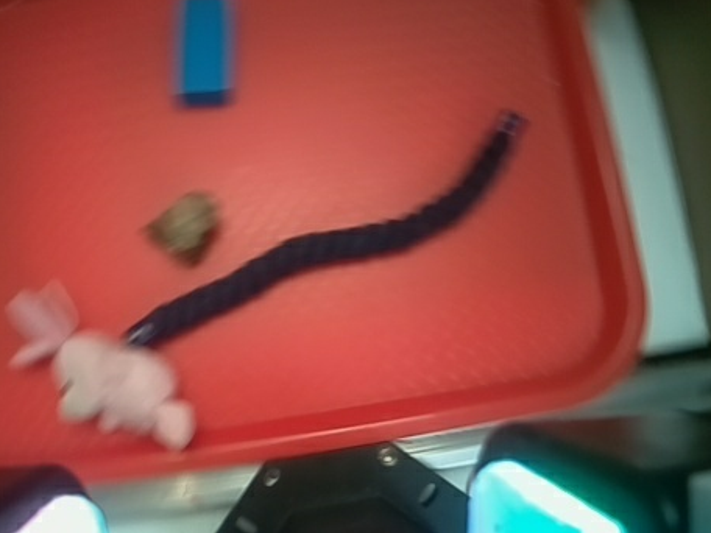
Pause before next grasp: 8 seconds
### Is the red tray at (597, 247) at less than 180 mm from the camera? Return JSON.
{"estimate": false}

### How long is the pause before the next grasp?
8 seconds

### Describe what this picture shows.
A blurry view of a red tray holding a pink plush toy, a long dark rope-like object, a small brownish lump and a blue block, with parts of a gripper at the bottom edge.

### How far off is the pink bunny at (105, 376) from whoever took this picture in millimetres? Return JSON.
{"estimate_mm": 250}

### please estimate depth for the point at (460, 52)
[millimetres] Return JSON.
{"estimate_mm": 321}

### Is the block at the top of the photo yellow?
No, the block at the top is blue.

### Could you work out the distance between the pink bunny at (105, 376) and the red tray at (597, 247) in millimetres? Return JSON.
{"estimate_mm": 281}

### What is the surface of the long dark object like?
It has a ridged, twisted texture like a rope or braid.

